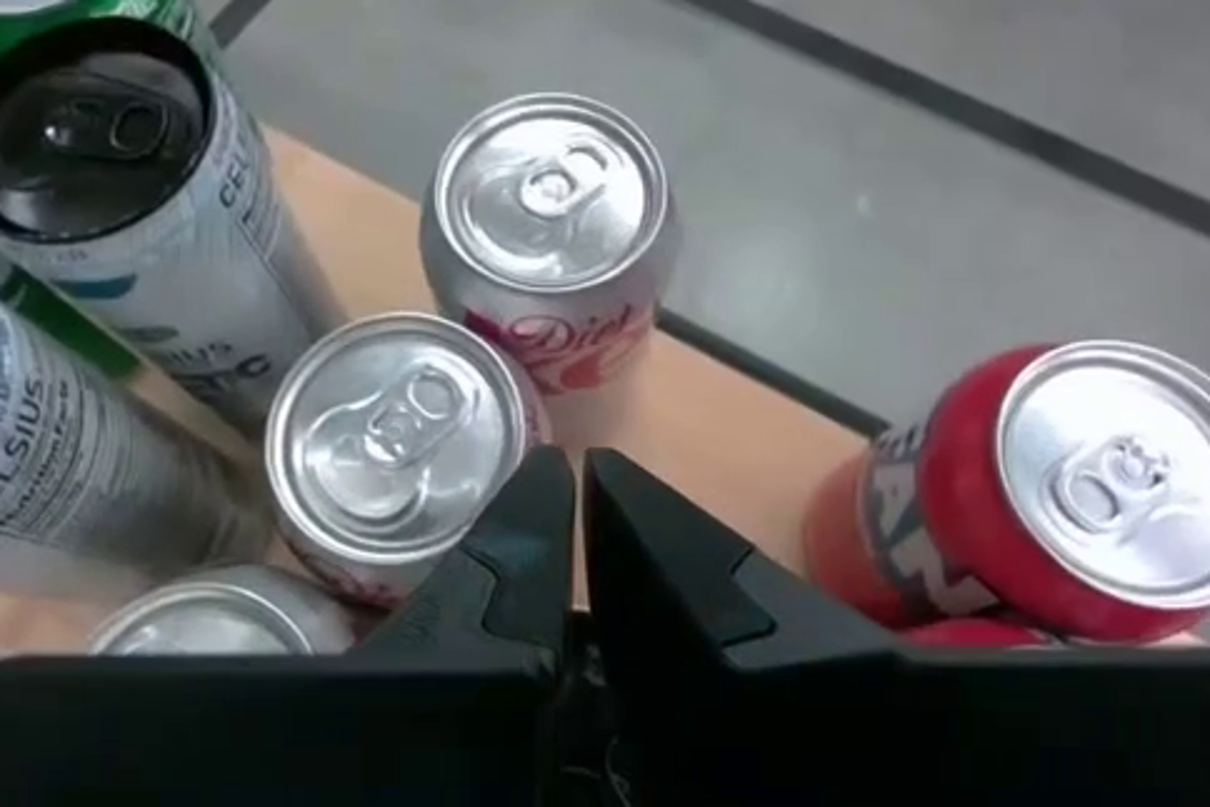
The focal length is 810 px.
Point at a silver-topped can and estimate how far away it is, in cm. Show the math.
Pixel: (401, 438)
Opposite edges: (297, 553), (472, 334)
Size in the image = sqrt((472 - 297)^2 + (553 - 334)^2) = 280 px
Real size: about 5.8 cm
Depth = focal length * real size / size in the image = 810 * 5.8 / 280 = 16.8 cm
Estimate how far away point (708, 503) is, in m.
0.281
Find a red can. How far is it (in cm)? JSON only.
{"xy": [1043, 508], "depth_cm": 15.8}
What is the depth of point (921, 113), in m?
1.498
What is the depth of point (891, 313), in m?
1.356
